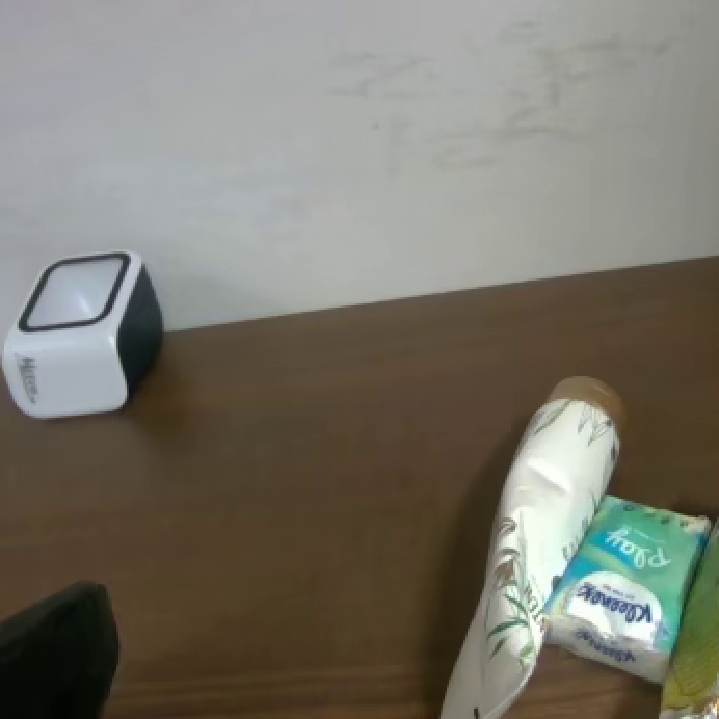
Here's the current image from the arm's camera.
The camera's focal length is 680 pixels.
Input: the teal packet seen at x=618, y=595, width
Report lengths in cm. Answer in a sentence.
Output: A grasp on the teal packet seen at x=618, y=595 requires a jaw opening of about 4.5 cm.
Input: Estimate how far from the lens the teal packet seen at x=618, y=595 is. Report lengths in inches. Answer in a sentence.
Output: The z-distance from the camera to the teal packet seen at x=618, y=595 is 10.5 in.
